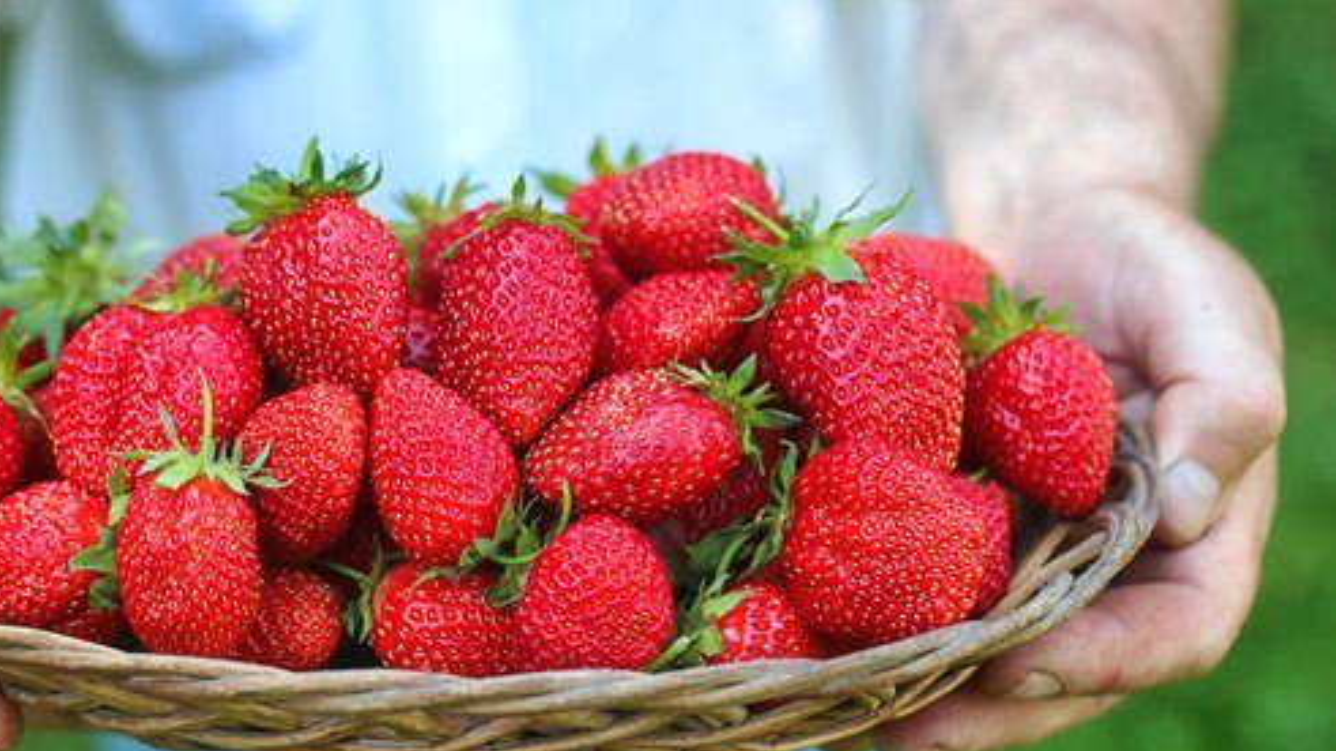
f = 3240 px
Judging by eye, the strawberry near [855, 338] is 0.67 m from the camera.
The camera is separated from the spot at pixel [912, 420] by 0.68 m.
The estimated depth of the spot at pixel [66, 238] from the camera is 0.75 m.
